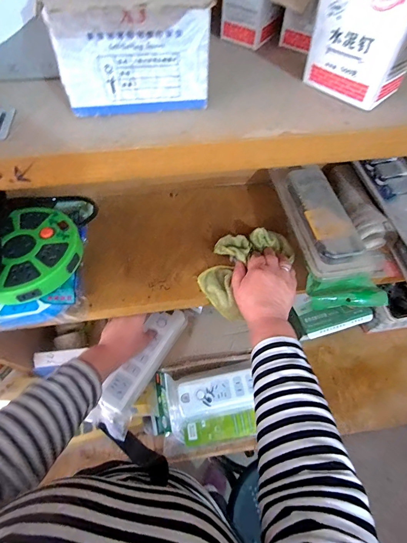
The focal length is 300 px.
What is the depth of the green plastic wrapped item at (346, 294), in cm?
43.9
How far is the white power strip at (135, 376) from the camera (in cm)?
52.8
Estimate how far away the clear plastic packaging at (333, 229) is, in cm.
47.0
